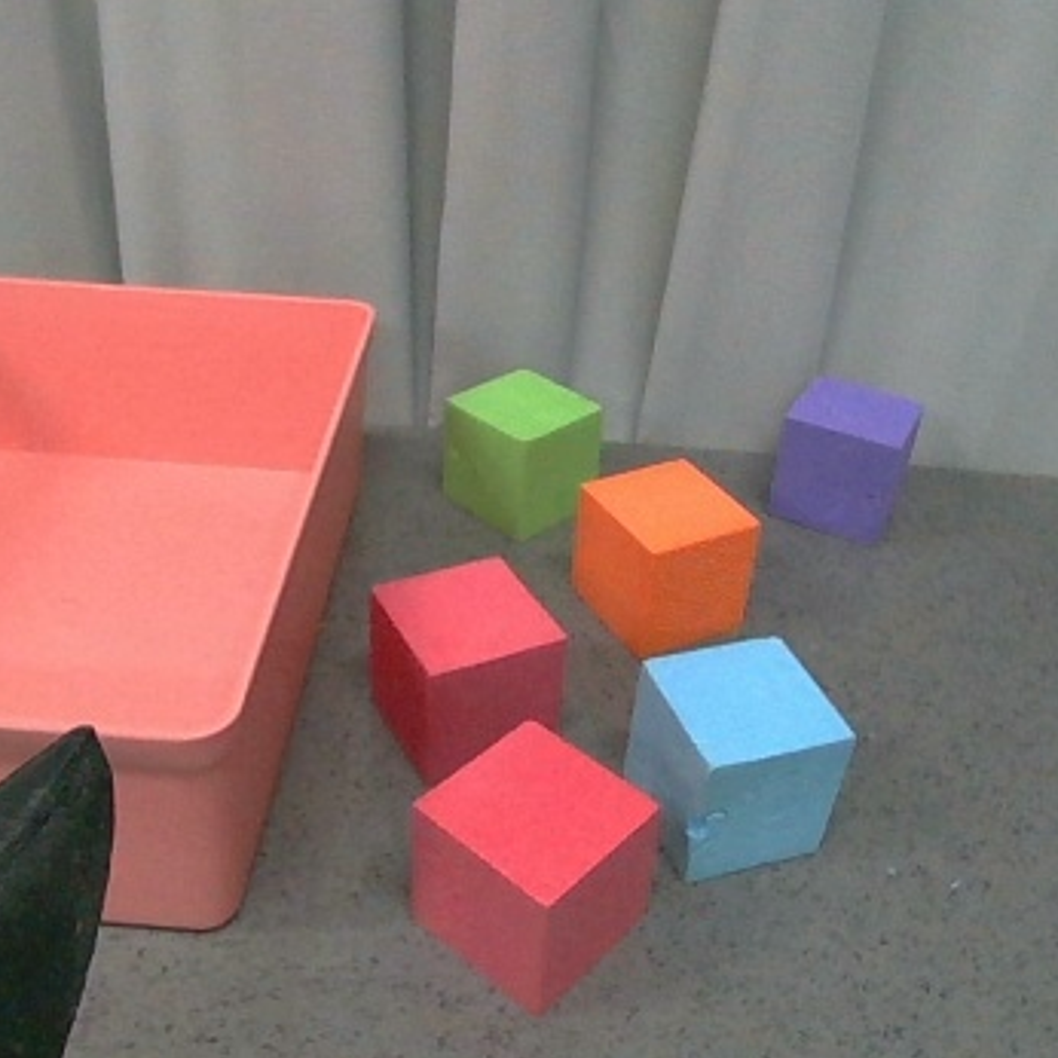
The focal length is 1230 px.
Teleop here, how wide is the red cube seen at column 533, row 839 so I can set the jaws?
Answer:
Best guess: 3.3 inches.
